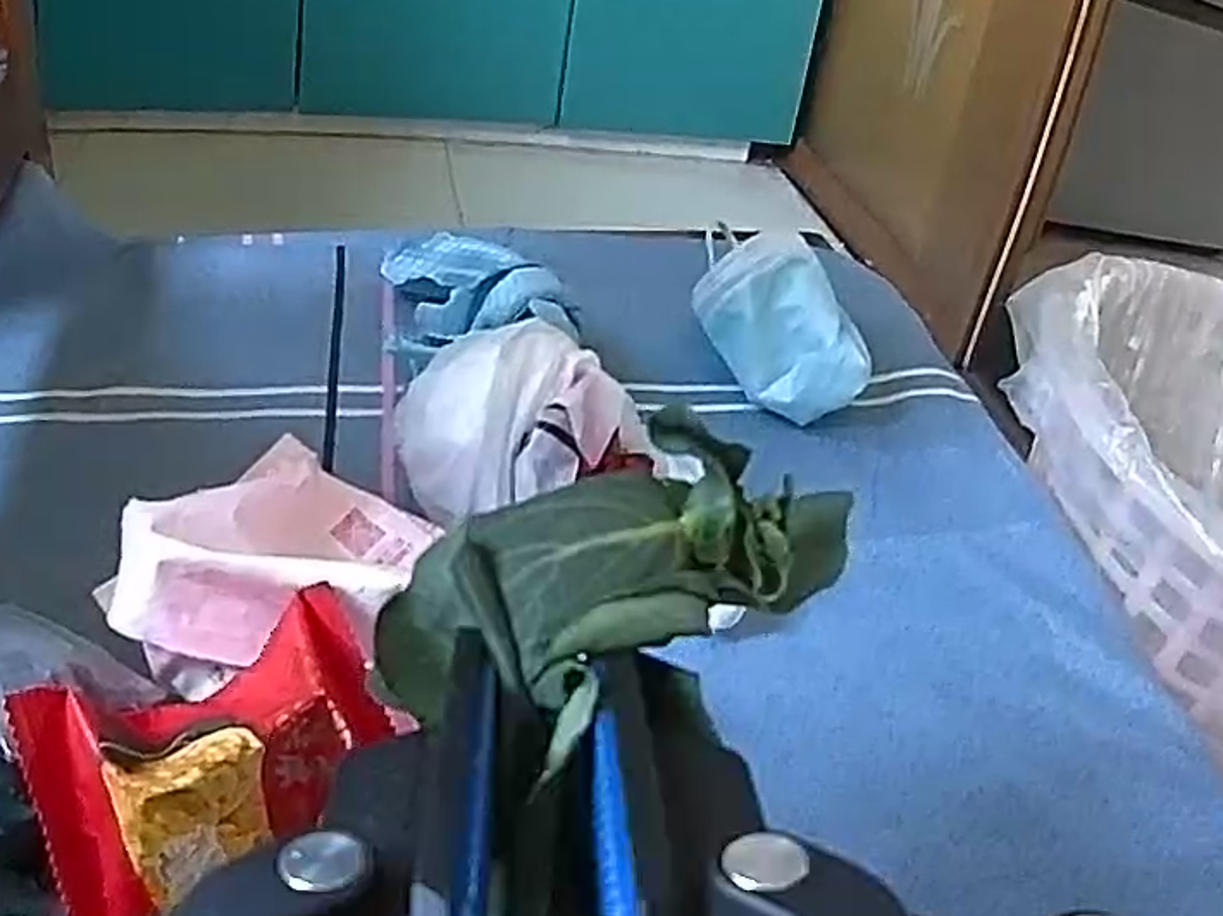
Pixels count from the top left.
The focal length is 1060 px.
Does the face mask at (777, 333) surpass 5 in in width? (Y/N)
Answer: N
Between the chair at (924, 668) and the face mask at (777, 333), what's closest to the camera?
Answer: the chair
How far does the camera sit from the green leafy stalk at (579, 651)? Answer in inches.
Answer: approx. 4 in
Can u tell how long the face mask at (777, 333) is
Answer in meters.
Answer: approx. 0.07 m
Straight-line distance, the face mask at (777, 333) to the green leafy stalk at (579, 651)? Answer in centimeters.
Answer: approx. 30 cm
